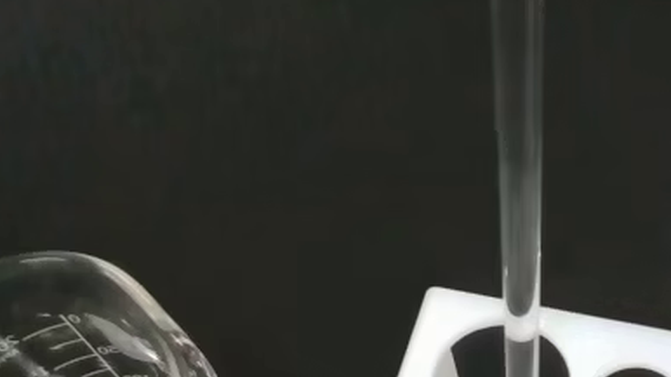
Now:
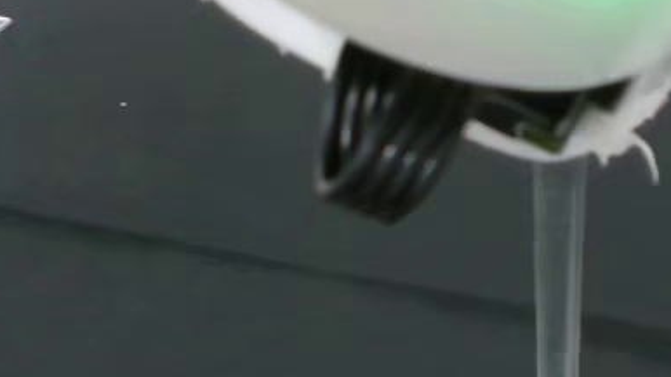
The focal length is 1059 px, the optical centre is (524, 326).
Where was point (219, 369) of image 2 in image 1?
[142, 63]
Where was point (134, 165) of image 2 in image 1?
out of view
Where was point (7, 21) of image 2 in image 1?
out of view
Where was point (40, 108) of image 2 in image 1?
out of view
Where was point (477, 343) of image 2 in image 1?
[470, 0]
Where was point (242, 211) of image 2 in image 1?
out of view
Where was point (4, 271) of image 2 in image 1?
out of view
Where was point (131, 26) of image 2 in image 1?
out of view
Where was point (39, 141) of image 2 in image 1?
out of view
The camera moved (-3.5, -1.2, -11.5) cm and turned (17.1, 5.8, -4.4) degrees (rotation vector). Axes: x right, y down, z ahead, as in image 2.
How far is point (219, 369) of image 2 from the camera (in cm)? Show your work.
Match in image 1: (142, 63)
Lens distortion: small
With the camera's turn undone = (142, 63) rotated by (-17.1, -5.8, 4.4) degrees = (40, 347)
Shift in x = 40 - 219 = -179 px
Pixels from centre = 40 - 524 = -484 px
Depth = (focal length * move right - pixels from centre * move ahead) / shift = (1059 * (-3.5) - (-484) * (-11.5)) / (-179) = (-3706.5 - 5566) / (-179) = -9272.5 / (-179) = 51.8 cm
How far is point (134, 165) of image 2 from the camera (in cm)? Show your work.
Match in image 1: out of view, so can't triangulate
Depth: about 63.5 cm
